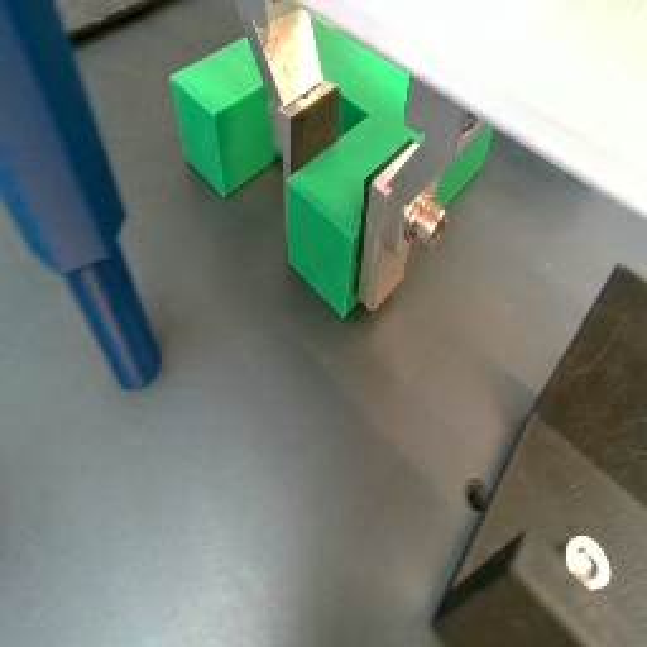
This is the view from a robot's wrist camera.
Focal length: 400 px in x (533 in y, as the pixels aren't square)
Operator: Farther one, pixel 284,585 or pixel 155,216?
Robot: Pixel 155,216
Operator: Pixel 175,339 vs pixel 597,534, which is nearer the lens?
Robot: Pixel 597,534
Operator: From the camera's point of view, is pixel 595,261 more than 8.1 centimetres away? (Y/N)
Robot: Y
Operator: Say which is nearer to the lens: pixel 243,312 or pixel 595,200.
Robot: Pixel 243,312
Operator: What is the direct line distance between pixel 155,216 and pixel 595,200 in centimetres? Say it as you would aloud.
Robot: Twenty centimetres
